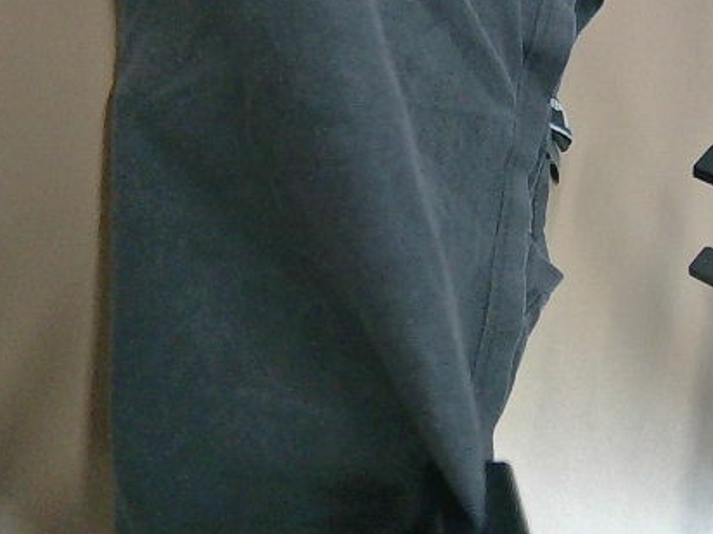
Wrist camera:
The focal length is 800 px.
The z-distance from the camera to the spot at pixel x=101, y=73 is 212 mm.
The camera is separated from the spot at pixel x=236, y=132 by 183 mm.
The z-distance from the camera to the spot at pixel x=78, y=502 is 206 mm.
